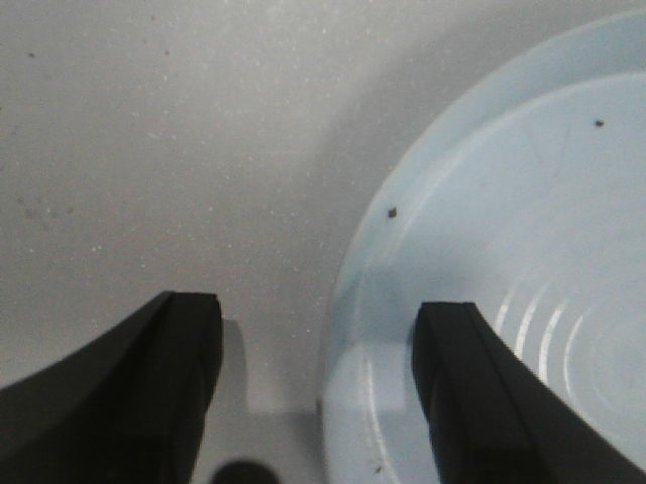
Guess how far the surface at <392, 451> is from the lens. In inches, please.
roughly 5.4 in
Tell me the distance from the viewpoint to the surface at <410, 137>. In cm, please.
roughly 13.3 cm
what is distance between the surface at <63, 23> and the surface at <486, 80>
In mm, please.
roughly 110 mm
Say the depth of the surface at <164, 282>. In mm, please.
roughly 132 mm
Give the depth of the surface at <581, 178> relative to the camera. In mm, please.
roughly 135 mm
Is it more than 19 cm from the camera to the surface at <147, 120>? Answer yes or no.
no
